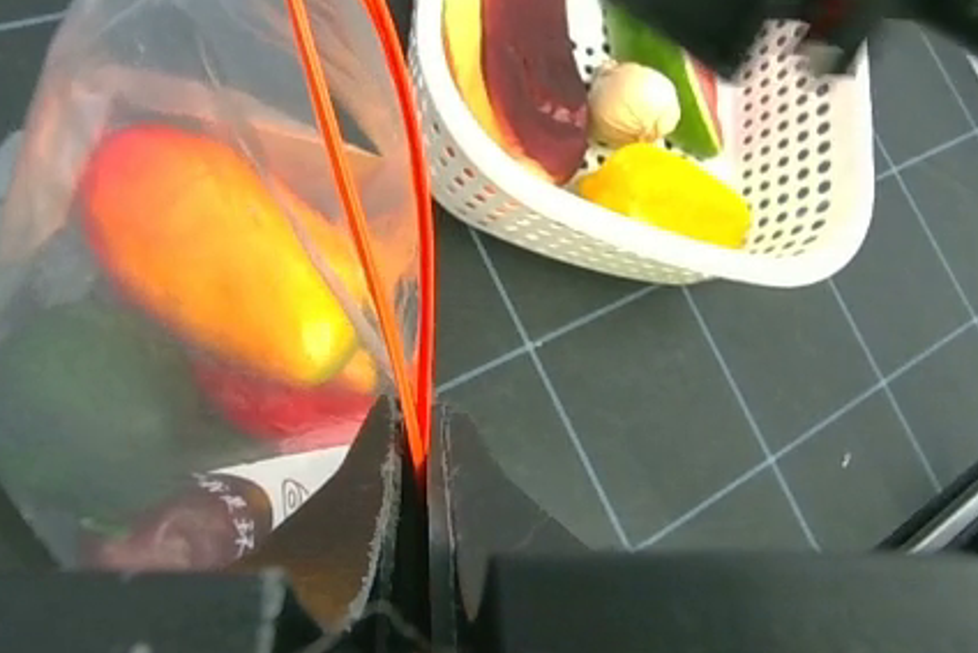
The white basket seen at 796,130 lies ahead of the gripper tips, along the gripper axis, by 30.1 cm.
To reach the white basket seen at 796,130, the hand has to go right.
